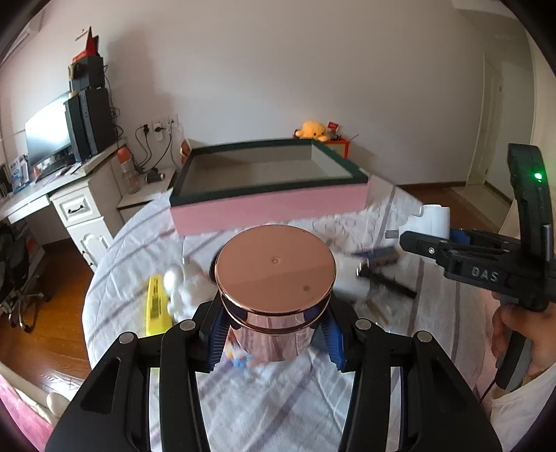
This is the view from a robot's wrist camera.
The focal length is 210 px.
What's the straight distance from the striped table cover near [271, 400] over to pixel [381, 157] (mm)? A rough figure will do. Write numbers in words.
one thousand eight hundred eighty-nine millimetres
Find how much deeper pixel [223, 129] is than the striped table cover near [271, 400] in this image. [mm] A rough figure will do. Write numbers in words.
one thousand seventy-nine millimetres
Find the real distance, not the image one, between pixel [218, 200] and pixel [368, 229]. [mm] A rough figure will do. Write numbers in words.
two hundred five millimetres
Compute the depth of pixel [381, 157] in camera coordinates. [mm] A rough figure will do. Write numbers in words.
one thousand five hundred ninety-two millimetres
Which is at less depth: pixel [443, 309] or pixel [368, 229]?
pixel [443, 309]
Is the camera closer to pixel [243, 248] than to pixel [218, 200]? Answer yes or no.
yes
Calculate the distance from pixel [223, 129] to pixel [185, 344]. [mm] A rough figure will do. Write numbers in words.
one thousand three hundred thirty-five millimetres
